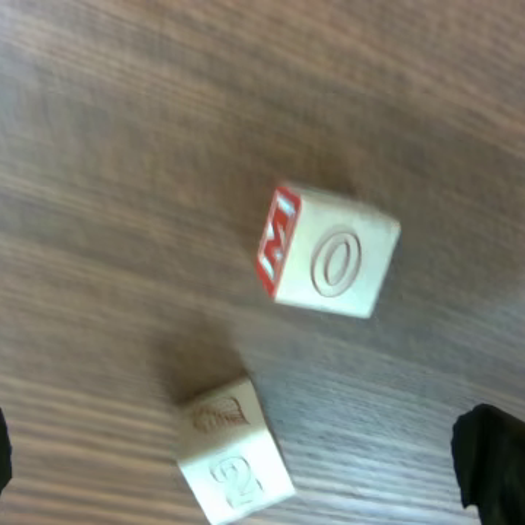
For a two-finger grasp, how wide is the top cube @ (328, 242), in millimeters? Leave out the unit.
38
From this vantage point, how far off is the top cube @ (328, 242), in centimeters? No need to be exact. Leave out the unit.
13
